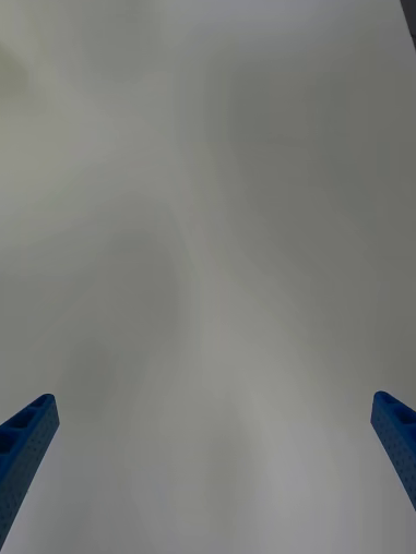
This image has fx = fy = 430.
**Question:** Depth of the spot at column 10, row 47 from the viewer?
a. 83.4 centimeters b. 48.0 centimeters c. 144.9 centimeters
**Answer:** b

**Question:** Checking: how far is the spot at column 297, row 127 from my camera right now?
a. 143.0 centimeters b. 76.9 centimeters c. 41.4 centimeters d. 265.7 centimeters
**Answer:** c

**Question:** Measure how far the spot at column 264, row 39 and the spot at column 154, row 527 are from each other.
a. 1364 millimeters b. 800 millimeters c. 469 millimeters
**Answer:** c

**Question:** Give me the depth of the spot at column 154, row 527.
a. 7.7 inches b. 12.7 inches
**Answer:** b

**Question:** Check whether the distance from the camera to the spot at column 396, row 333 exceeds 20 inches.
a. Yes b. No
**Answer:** b

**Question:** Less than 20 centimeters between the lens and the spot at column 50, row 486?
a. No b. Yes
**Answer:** a

